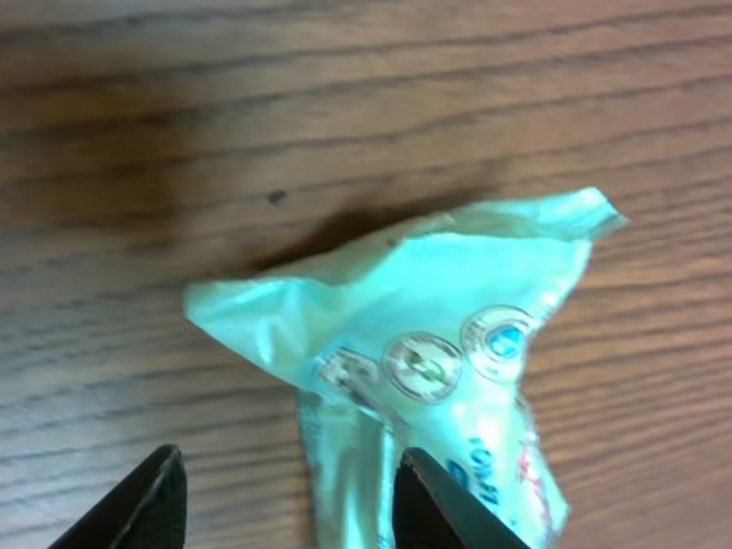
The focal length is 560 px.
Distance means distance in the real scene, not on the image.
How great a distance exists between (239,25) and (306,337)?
0.222 ft

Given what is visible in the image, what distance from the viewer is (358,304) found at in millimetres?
119

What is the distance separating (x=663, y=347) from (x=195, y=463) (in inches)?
6.64

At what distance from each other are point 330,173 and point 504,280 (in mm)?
47

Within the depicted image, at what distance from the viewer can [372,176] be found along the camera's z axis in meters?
0.140

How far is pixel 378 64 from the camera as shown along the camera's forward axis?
0.131m

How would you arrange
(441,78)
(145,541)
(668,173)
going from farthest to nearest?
(668,173), (441,78), (145,541)

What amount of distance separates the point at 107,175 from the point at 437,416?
0.282ft

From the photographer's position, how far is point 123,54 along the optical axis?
10.6 cm

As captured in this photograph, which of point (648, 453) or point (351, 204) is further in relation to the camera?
point (648, 453)

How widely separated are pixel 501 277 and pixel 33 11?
0.344ft

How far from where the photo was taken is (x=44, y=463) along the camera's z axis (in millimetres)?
126

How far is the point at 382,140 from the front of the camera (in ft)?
0.454

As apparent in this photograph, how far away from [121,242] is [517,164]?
106mm

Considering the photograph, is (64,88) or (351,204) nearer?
(64,88)

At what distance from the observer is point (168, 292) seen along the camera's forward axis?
0.126m

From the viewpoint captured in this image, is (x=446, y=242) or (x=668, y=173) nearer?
(x=446, y=242)

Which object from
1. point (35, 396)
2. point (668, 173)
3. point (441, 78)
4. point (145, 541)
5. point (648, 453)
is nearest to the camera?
point (145, 541)

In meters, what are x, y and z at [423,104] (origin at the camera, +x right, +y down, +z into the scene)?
(0.014, -0.042, 0.140)

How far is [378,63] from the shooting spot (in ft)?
0.430

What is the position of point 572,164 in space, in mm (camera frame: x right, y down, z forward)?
(58, -31, 168)

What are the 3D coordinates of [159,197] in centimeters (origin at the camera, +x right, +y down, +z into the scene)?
(-4.5, -1.7, 11.8)

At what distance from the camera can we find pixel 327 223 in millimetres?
139
